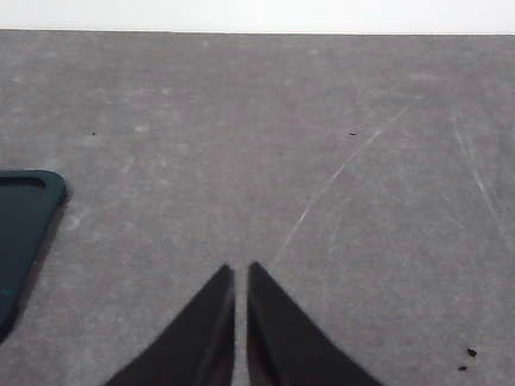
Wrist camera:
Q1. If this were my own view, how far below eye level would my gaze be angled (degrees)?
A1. 34

